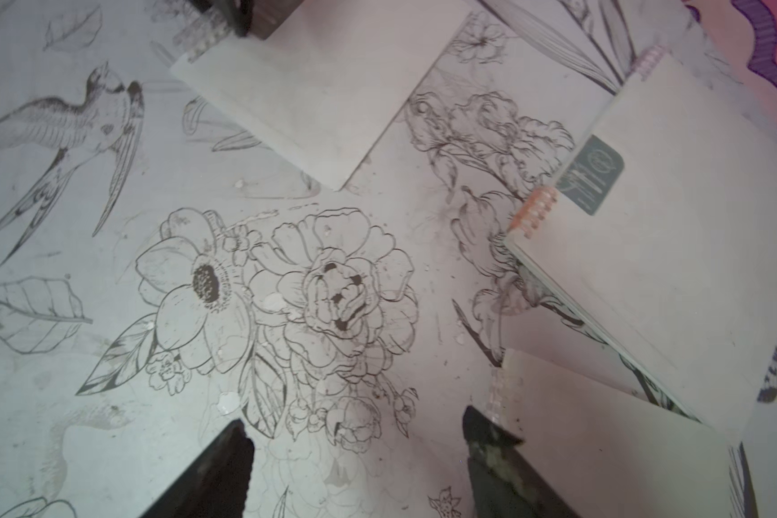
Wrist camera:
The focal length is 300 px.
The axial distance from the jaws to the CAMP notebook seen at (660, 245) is 6 inches.
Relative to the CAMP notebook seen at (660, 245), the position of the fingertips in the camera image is lower.
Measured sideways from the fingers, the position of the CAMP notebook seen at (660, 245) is 9 inches to the right.
